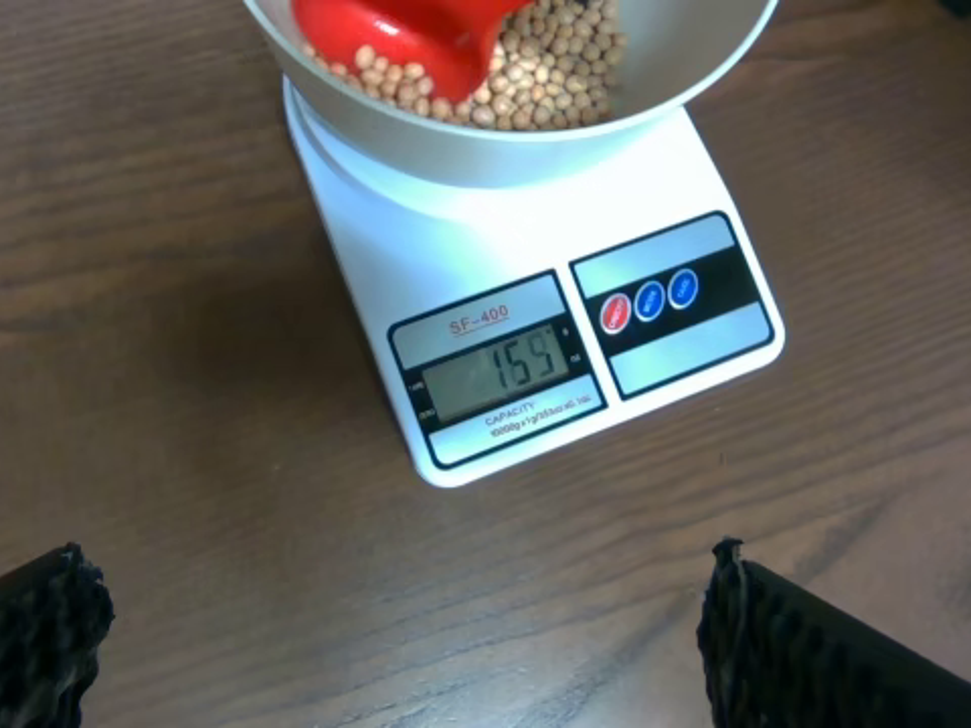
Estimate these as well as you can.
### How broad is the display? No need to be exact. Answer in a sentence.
A gripper closing on the display needs an opening of about 20 mm.

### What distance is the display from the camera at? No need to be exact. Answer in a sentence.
By my estimate, the display is 240 mm from the camera.

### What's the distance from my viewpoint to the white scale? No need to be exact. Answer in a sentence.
The distance between the lens and the white scale is 244 mm.

